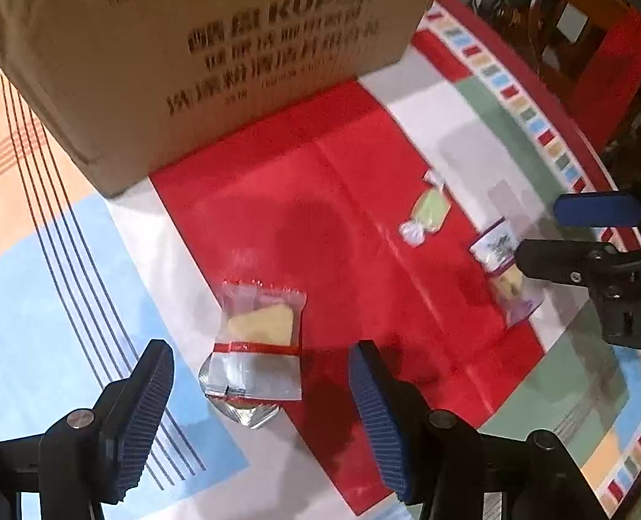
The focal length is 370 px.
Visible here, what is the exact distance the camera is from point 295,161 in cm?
21.7

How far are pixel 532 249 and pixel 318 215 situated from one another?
11.7 centimetres

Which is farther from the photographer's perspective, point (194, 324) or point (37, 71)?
point (194, 324)

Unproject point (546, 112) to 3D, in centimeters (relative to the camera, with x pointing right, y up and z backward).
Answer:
(21.1, 12.9, -27.5)

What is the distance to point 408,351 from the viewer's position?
0.650ft

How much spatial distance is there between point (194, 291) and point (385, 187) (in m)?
0.127

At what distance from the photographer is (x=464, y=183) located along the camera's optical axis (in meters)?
0.234

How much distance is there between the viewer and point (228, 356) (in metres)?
0.165

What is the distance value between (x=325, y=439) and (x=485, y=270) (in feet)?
0.444

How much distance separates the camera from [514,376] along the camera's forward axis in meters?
0.205

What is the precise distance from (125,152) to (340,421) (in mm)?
176

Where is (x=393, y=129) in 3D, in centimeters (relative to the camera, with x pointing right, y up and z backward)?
(5.1, 8.6, -23.6)

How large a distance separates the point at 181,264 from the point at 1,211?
0.136m

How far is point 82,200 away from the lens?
0.616ft

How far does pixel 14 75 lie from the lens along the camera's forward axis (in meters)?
0.080

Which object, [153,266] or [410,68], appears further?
[410,68]

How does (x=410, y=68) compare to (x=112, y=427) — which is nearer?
(x=112, y=427)

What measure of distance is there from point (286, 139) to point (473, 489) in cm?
20.6

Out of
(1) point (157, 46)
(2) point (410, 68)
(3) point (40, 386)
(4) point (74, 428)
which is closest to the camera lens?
(4) point (74, 428)

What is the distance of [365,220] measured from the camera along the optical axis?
0.702 ft

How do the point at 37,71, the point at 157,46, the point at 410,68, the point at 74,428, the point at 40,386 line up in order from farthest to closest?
the point at 410,68 → the point at 40,386 → the point at 157,46 → the point at 37,71 → the point at 74,428

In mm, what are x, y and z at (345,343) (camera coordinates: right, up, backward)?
(14, -44, -193)

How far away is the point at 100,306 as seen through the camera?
6.89 inches
